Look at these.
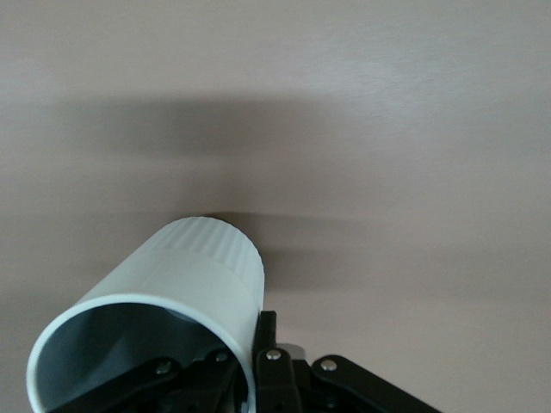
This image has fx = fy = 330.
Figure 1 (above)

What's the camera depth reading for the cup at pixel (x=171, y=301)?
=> It's 0.115 meters away.
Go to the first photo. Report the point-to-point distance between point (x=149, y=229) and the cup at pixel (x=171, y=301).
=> It's about 0.107 meters.
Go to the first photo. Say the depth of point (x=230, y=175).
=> Around 0.197 meters.
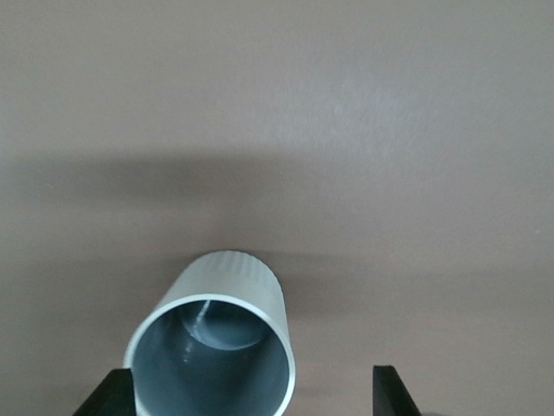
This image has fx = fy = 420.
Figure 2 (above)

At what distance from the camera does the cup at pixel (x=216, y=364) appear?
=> Close to 0.277 meters.
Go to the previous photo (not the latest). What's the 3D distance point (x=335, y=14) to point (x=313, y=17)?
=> Roughly 0.011 meters in a straight line.
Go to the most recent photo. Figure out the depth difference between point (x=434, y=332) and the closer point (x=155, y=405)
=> Something like 0.083 meters.
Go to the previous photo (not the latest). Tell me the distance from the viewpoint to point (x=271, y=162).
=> Maybe 0.193 meters.
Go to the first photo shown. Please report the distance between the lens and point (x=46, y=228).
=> Estimated at 0.215 meters.
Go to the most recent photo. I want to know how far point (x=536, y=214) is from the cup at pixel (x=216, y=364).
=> That's roughly 0.240 meters.
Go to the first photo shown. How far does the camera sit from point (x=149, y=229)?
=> Around 0.211 meters.
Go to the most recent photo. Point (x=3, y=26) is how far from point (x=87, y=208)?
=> ~0.122 meters
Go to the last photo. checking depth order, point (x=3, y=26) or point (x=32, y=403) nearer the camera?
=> Pretty sure it's point (x=3, y=26).
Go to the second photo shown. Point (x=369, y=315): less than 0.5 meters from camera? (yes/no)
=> yes
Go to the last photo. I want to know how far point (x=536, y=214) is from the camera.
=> Estimated at 0.280 meters.
